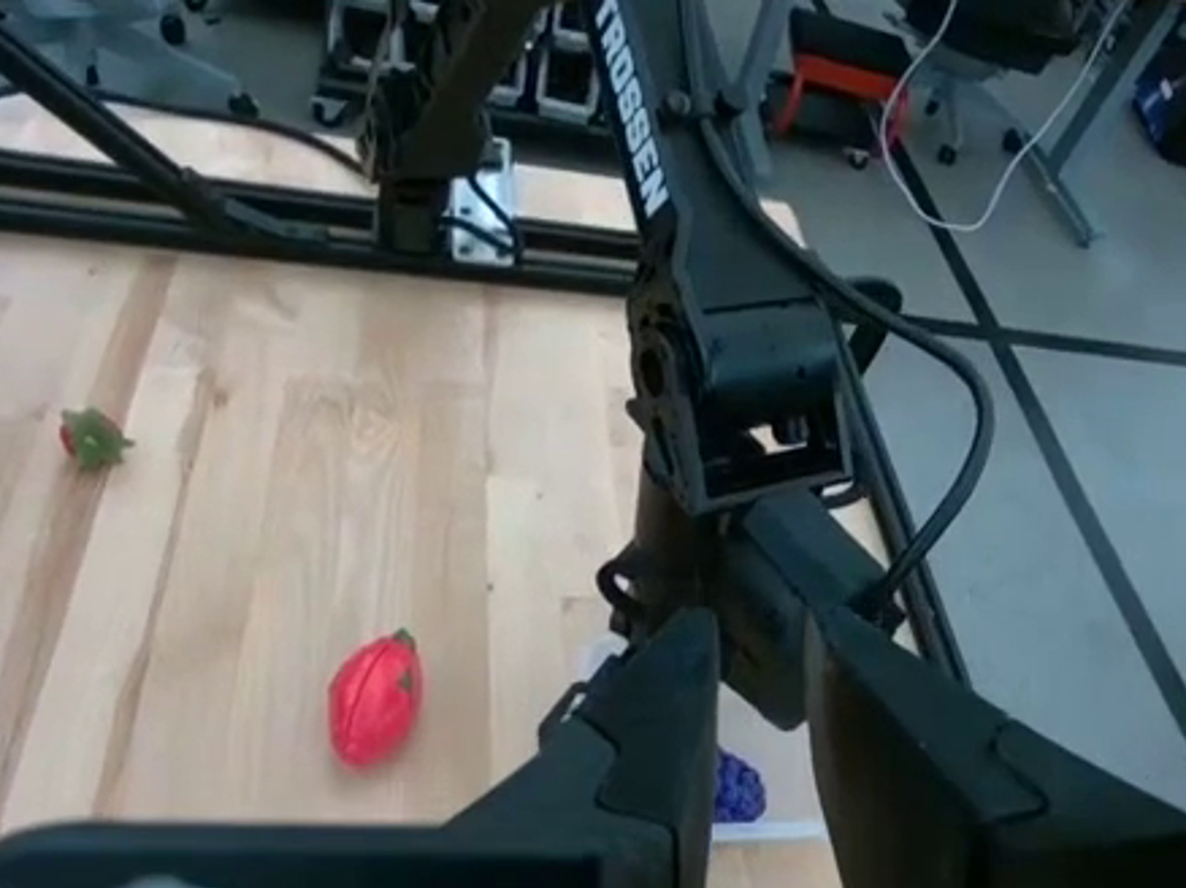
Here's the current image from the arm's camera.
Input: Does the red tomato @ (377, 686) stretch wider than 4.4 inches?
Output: no
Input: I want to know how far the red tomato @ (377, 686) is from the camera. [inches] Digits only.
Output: 18.3
